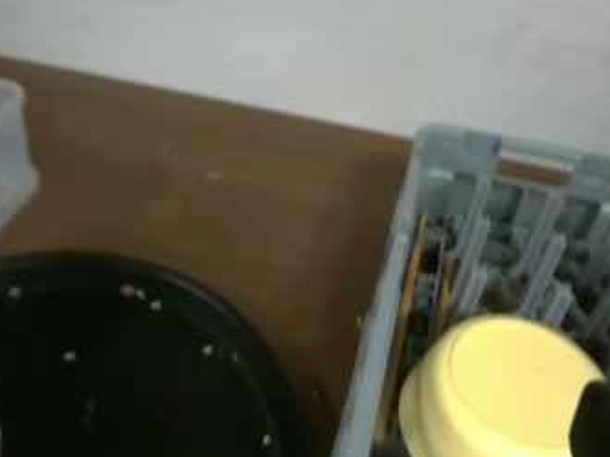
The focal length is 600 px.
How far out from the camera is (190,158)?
2.078ft

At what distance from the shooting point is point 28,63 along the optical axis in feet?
2.49

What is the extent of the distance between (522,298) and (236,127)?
0.36 meters

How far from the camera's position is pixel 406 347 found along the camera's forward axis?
0.45 m

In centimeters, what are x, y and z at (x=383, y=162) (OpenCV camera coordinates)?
(8.5, -7.3, 65.7)

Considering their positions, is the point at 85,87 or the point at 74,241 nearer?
the point at 74,241

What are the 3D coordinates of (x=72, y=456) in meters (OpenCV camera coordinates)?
(-0.149, 0.145, 0.381)

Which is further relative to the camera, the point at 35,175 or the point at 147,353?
the point at 35,175

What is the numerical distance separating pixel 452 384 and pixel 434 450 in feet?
0.12

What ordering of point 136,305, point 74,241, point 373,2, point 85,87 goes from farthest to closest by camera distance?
point 85,87, point 373,2, point 74,241, point 136,305

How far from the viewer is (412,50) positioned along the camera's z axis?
63.4 centimetres

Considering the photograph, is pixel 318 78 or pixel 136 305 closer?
pixel 136 305

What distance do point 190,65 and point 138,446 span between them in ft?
1.54

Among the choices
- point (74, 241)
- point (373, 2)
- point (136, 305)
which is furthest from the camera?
point (373, 2)

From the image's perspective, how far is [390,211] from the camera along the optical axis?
1.958 feet

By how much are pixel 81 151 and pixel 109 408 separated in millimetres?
317

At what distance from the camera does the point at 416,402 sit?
0.35 meters

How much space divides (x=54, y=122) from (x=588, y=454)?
67.5cm

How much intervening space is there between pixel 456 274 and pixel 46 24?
0.58 metres

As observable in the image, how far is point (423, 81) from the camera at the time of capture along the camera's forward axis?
0.66 metres

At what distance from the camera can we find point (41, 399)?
0.41 m

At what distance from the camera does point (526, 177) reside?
551 millimetres

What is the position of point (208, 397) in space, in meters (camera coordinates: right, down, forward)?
(-0.068, 0.117, 0.421)
